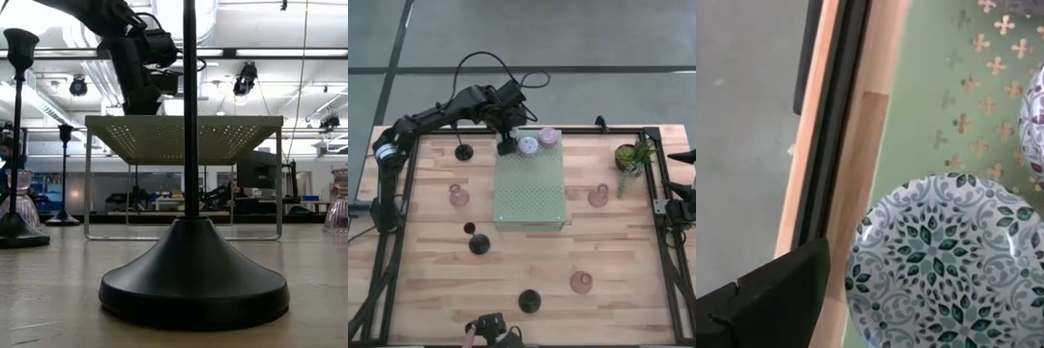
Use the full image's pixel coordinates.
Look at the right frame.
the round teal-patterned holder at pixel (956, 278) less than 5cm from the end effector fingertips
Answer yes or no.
yes
